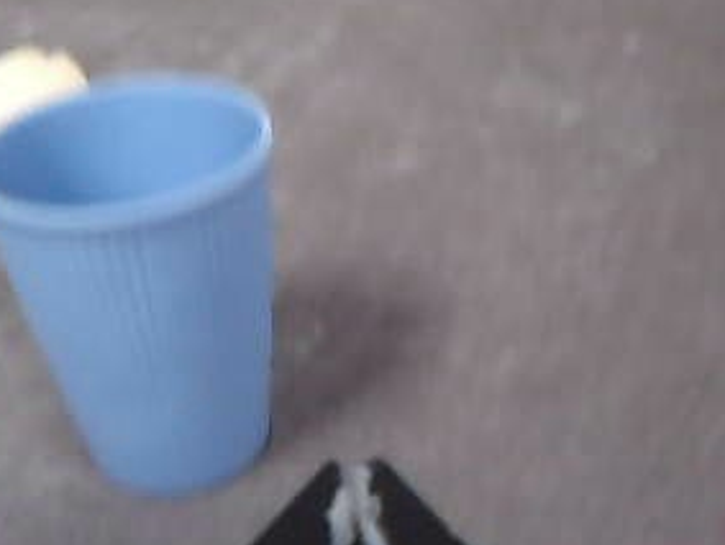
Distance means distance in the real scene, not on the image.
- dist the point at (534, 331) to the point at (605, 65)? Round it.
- roughly 22cm
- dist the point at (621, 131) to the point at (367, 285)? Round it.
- roughly 15cm
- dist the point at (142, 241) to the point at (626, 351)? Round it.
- roughly 18cm
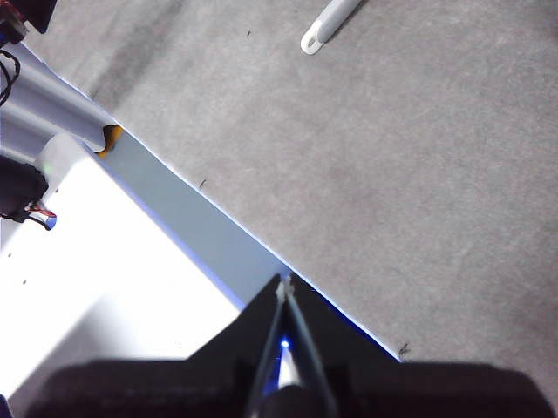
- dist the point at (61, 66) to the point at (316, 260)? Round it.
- roughly 46cm
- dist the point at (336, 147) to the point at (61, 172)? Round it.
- roughly 34cm
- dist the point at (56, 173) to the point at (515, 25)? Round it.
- roughly 48cm
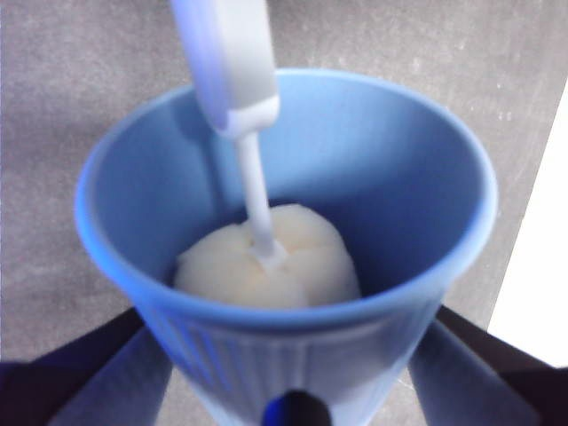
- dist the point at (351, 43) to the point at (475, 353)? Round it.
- roughly 22cm
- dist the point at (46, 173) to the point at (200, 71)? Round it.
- roughly 11cm
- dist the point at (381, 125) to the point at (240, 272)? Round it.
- roughly 6cm
